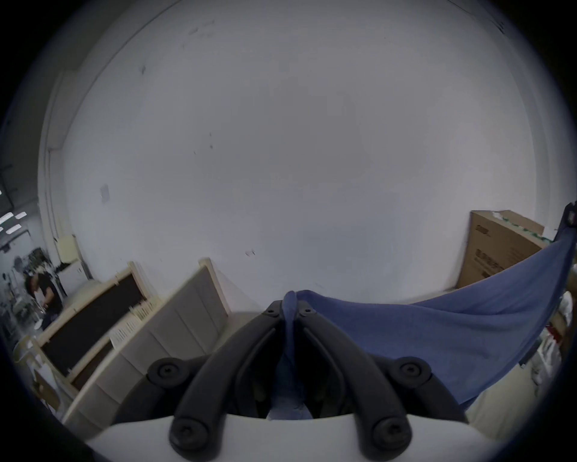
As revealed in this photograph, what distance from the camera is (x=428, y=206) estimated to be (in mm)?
627

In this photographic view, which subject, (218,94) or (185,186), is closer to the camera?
(218,94)

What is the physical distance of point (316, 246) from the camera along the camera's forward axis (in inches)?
30.52

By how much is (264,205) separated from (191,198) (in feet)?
1.323

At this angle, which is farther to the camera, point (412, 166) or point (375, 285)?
point (375, 285)

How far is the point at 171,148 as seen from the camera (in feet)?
2.326

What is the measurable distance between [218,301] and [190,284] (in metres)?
0.233

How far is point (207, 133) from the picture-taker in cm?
66.6

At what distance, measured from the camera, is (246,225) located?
0.792 metres

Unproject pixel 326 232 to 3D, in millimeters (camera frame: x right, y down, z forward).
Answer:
(167, 1, 747)

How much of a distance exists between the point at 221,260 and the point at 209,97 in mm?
852

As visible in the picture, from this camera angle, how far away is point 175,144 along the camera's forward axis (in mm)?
700

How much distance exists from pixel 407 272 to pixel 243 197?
2.990 ft

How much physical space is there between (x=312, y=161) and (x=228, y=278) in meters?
0.756

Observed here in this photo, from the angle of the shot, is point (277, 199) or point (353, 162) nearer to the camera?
point (353, 162)

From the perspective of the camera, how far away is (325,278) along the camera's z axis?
826 mm

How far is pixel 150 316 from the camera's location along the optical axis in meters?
0.457

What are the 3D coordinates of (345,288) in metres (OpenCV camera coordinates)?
(0.296, 0.297, 0.829)

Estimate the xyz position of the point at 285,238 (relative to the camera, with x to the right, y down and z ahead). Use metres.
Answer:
(-0.015, 0.030, 0.786)

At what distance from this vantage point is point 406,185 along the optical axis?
62.0cm

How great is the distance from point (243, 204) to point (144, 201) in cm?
74.8
